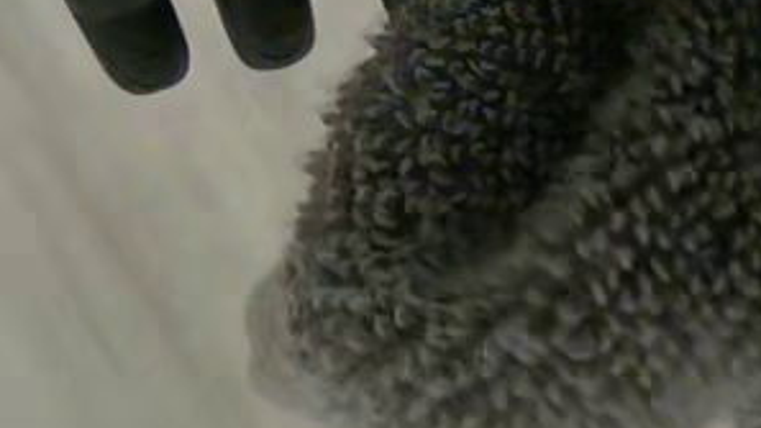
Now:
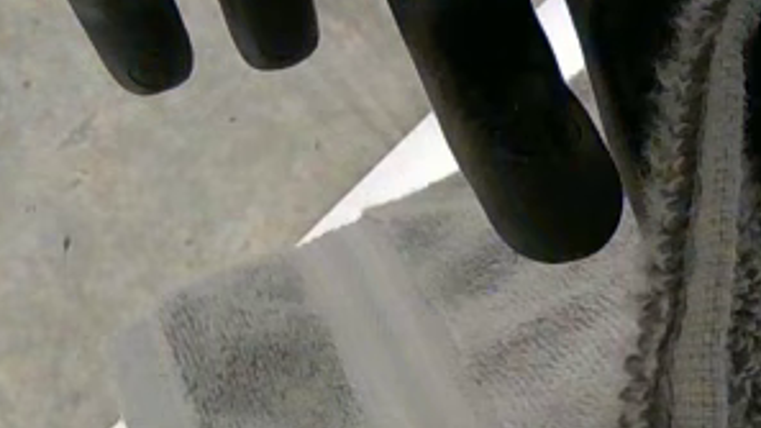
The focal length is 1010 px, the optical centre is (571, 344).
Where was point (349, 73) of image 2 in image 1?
out of view
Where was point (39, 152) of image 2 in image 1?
out of view
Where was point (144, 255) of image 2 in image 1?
out of view
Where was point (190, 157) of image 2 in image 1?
out of view
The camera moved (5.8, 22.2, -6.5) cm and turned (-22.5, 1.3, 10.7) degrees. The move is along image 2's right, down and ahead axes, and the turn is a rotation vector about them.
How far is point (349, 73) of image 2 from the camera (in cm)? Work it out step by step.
Match in image 1: out of view, so can't triangulate
Estimated depth ≈ 69.4 cm
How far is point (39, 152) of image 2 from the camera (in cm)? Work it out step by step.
Match in image 1: out of view, so can't triangulate
Estimated depth ≈ 60.7 cm
